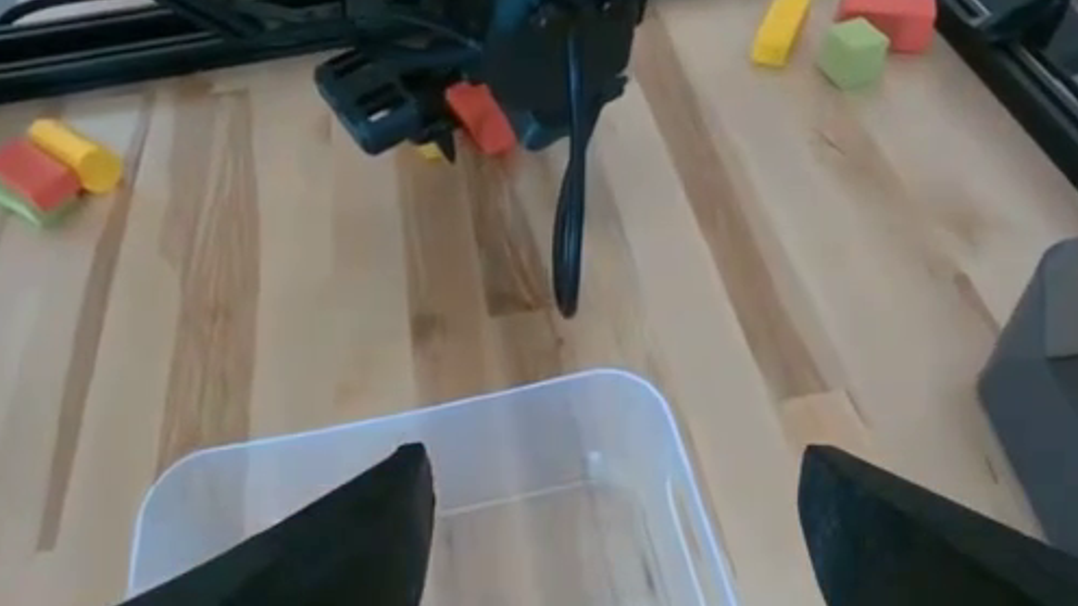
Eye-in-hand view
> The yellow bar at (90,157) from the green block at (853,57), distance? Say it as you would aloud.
twenty inches
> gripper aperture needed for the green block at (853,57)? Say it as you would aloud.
two inches
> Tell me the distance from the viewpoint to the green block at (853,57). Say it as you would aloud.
eighteen inches
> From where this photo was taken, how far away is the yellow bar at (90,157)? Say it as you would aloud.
eighteen inches
